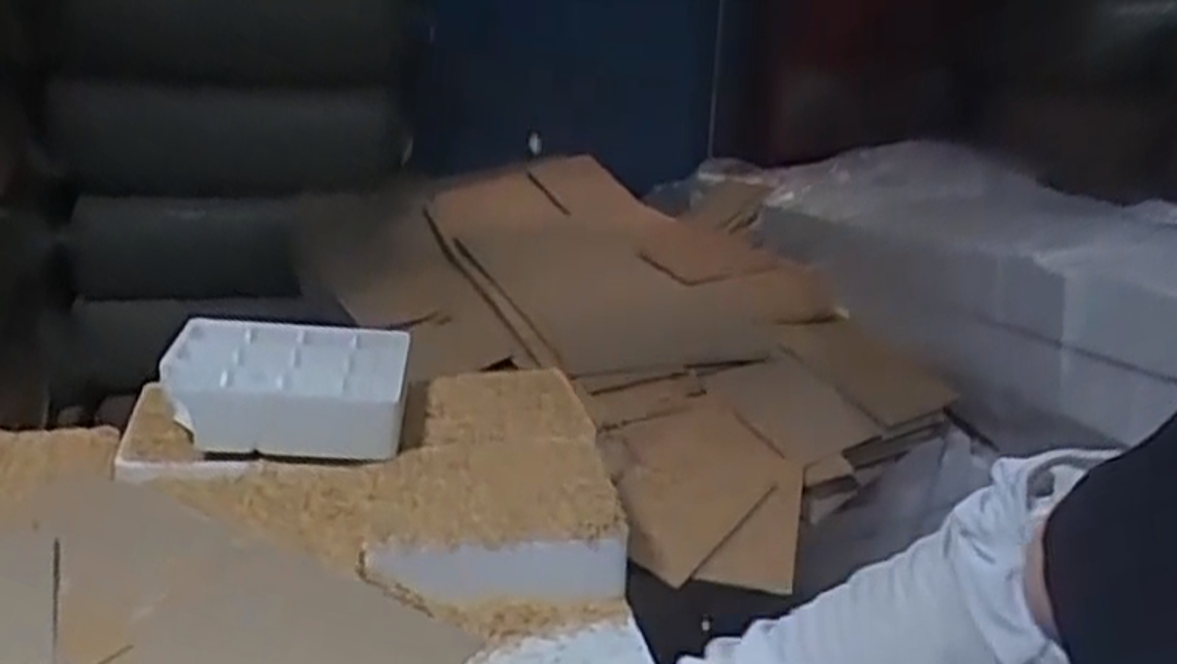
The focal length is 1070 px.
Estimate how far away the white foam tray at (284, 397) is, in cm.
118.8
